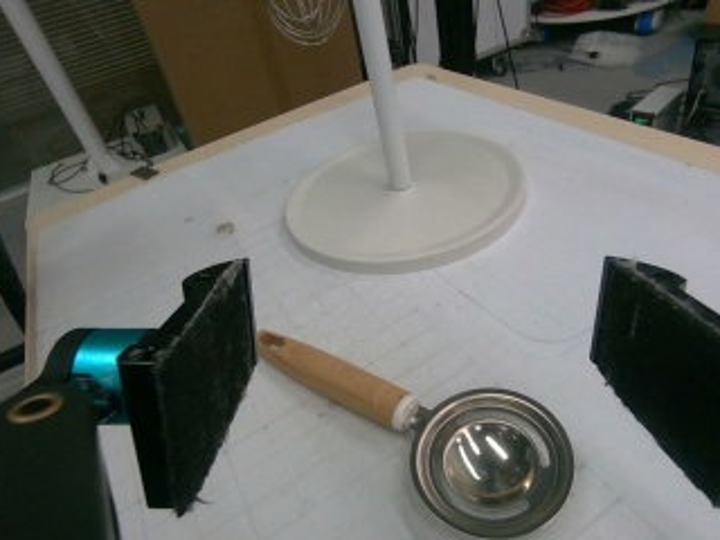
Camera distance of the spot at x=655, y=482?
8.1 in
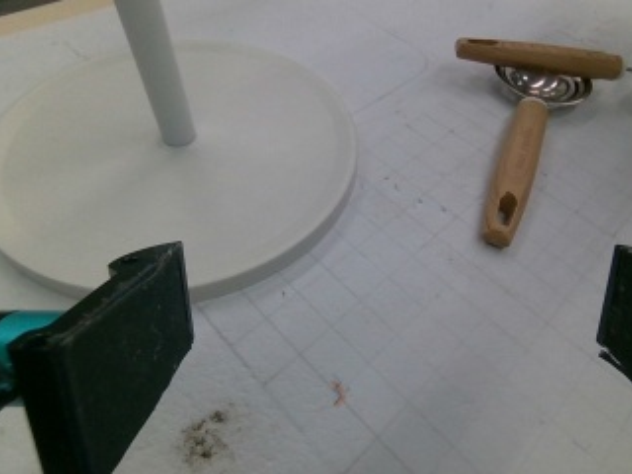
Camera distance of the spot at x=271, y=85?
11.3 in
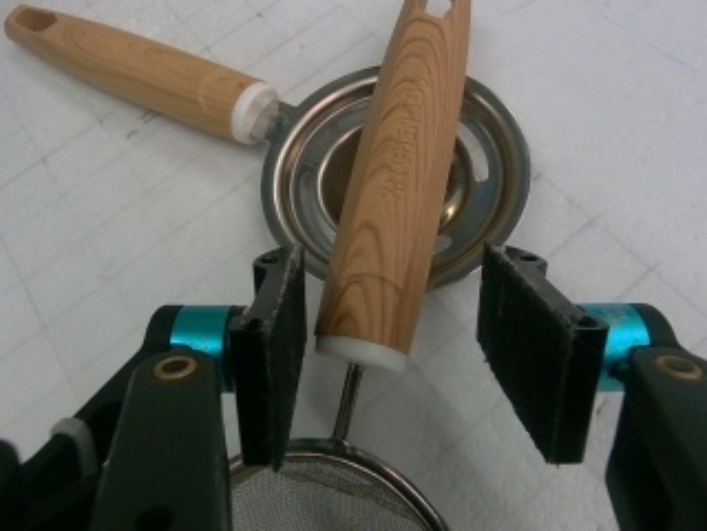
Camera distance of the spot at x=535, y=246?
5.1 in
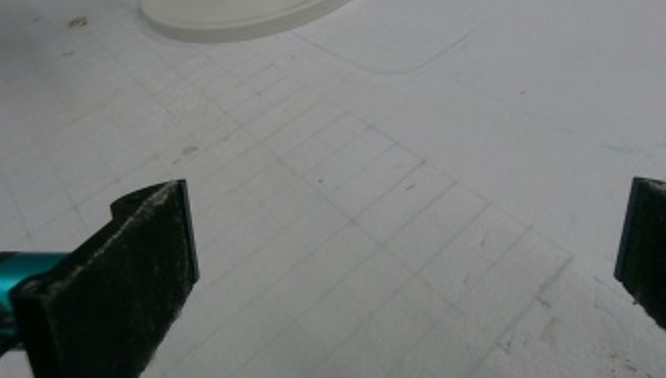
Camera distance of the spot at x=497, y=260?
6.7 in
